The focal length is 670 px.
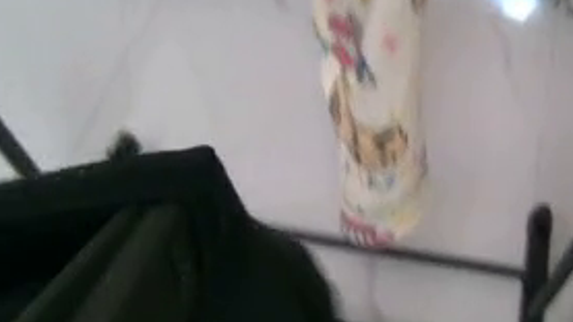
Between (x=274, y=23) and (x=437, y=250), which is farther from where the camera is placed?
(x=274, y=23)

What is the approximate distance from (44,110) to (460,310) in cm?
78.9

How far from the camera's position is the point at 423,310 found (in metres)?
1.02

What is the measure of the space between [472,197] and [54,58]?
2.600 ft

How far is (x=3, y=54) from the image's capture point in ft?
4.36

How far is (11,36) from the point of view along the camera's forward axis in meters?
1.35

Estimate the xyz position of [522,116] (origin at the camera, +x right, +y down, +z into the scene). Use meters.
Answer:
(0.429, -0.084, 1.179)

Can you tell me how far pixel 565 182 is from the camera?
1.10 metres

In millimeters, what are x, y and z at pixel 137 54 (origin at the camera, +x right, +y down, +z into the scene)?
(-265, -195, 1313)

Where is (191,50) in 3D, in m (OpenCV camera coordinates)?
(-0.170, -0.205, 1.311)

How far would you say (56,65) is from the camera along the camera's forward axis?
4.303ft

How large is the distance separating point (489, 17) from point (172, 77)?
0.61 meters

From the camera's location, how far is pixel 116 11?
1.37 m

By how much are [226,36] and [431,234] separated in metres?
0.55

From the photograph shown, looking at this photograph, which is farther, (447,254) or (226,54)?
(226,54)

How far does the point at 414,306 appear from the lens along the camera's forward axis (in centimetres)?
101.9

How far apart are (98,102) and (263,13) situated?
347 mm

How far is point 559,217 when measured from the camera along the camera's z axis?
42.11 inches

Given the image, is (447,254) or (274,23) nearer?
(447,254)

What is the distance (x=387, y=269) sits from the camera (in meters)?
1.05

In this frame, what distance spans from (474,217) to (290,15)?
0.55 meters
